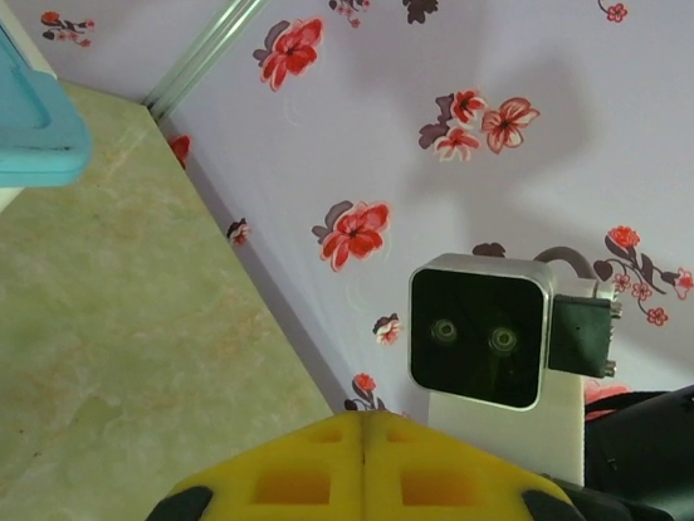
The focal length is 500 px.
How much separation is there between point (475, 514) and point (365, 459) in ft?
0.06

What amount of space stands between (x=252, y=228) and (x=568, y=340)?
648 millimetres

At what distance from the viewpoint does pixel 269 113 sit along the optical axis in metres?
0.72

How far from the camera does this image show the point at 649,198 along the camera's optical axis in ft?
1.77

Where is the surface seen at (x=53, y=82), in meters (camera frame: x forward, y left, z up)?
(0.299, 0.178, 0.108)

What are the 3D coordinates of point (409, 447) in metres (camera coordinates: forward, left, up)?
(0.075, -0.009, -0.028)

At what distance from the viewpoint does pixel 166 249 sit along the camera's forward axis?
1.901 feet

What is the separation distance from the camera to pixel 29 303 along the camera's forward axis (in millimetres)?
407

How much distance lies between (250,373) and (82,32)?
1.549 feet

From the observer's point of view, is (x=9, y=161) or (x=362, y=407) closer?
(x=9, y=161)

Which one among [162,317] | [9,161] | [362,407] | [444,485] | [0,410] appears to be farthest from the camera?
[362,407]

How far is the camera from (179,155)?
31.35 inches

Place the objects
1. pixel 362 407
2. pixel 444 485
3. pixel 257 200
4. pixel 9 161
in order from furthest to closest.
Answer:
pixel 257 200, pixel 362 407, pixel 9 161, pixel 444 485

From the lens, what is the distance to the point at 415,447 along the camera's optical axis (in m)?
0.07

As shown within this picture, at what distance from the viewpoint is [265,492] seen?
0.233 ft

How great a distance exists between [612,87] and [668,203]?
14.4cm

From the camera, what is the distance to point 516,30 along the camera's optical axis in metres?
0.58

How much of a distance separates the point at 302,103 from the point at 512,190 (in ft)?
1.04

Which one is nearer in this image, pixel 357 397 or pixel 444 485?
pixel 444 485

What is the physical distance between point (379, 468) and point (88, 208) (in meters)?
0.54

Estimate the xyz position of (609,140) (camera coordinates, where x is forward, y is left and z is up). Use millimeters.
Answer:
(551, -299, 137)

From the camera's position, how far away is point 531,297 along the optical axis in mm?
139

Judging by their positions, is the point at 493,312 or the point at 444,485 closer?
the point at 444,485
